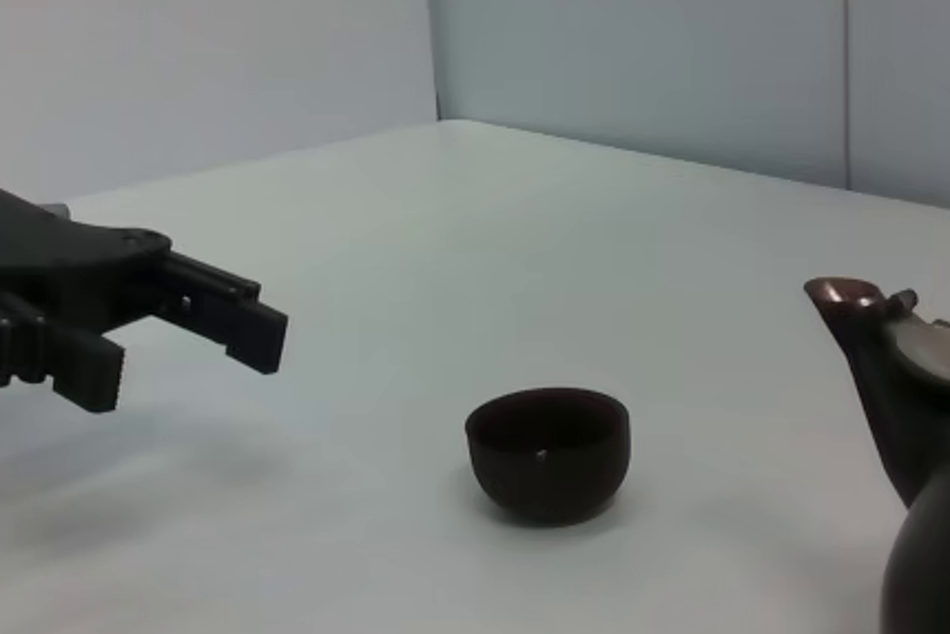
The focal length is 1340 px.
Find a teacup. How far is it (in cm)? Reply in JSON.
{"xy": [548, 451], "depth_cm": 43.1}
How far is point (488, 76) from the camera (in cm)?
101.8
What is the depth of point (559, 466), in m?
0.400
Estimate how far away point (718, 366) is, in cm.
52.7
